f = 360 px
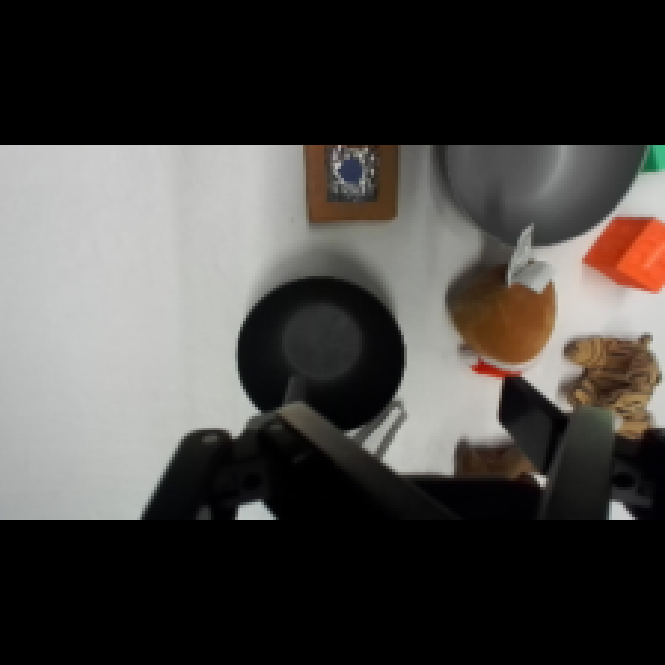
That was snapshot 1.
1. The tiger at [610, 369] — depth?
40.4 cm
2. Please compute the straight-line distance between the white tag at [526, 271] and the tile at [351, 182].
18.7 cm
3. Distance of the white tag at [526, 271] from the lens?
32.2 cm
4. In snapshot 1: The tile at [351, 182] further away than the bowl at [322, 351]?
No
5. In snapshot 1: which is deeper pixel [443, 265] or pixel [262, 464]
Pixel [443, 265]
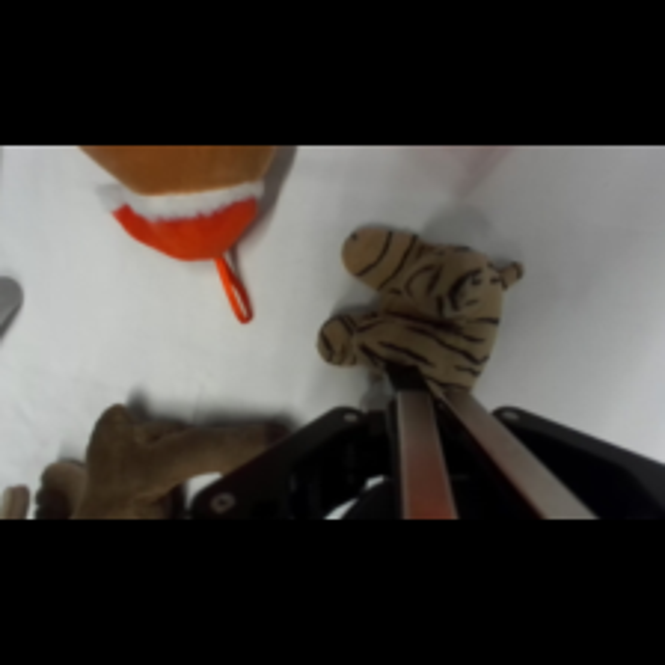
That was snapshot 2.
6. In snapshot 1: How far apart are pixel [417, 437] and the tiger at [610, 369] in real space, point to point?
23.3 cm
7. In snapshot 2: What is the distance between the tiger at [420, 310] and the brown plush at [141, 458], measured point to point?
17.3 cm
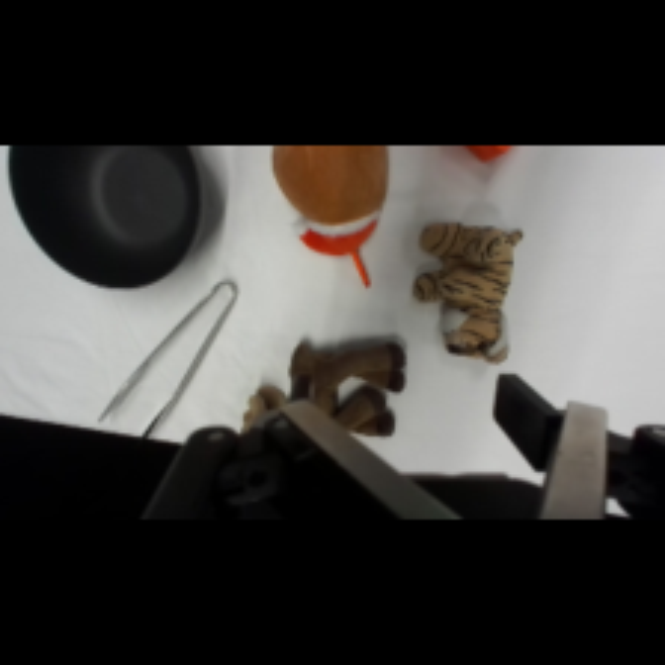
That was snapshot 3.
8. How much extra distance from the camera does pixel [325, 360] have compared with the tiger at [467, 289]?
4.9 cm
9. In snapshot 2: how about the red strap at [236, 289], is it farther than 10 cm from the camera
Yes
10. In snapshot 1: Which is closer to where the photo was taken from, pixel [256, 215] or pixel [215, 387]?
Pixel [256, 215]
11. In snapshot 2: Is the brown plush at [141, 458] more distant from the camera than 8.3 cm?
Yes
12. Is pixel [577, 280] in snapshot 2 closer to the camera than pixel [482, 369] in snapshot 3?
Yes
